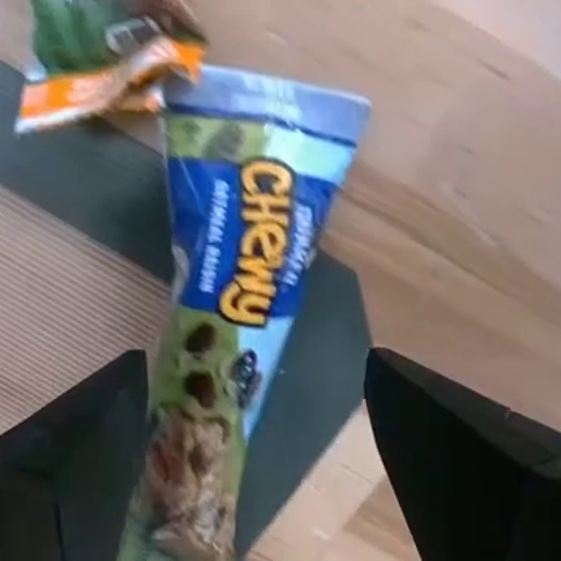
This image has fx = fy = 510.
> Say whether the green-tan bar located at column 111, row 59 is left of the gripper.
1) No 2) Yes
2) Yes
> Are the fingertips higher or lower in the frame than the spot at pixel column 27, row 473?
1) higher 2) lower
1) higher
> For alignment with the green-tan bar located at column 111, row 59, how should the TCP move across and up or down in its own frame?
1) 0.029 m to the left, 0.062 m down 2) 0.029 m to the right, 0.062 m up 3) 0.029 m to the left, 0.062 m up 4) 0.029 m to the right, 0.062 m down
3) 0.029 m to the left, 0.062 m up
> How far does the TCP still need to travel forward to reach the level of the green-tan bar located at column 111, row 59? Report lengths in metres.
0.012 m.
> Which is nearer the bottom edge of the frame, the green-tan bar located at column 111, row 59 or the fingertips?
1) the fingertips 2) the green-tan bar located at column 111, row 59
1) the fingertips
